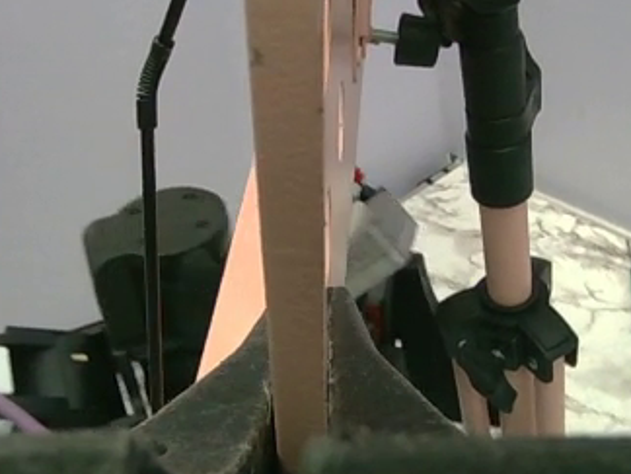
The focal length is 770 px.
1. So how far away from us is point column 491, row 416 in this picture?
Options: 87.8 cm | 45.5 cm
45.5 cm
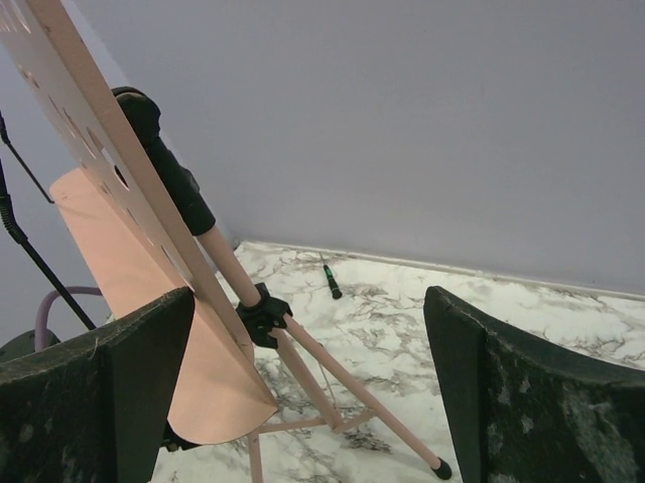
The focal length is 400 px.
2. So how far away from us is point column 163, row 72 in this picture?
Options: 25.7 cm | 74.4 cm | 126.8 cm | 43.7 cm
74.4 cm
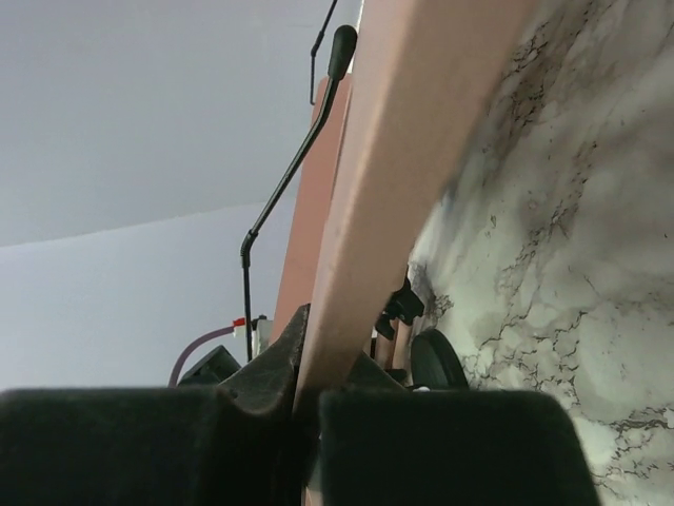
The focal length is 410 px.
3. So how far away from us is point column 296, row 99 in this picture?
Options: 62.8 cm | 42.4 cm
62.8 cm
